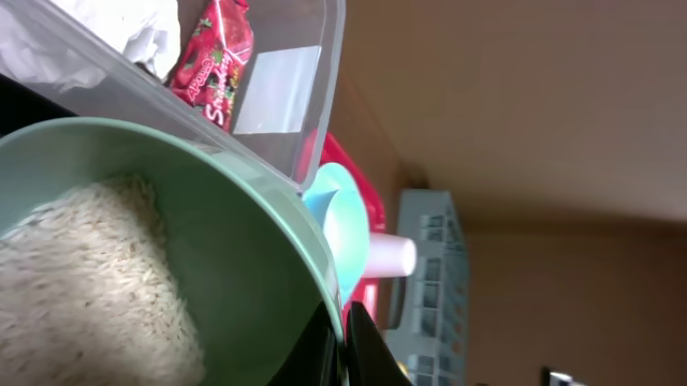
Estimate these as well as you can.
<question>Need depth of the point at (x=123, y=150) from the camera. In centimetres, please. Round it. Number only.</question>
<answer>10</answer>
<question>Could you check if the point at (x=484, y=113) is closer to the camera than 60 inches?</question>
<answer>yes</answer>
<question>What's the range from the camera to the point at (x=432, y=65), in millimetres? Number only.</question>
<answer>495</answer>
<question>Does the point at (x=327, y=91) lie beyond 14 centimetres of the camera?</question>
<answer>yes</answer>
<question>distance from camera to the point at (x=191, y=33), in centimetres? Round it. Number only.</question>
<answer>25</answer>
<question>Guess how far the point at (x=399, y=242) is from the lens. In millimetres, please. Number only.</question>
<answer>510</answer>
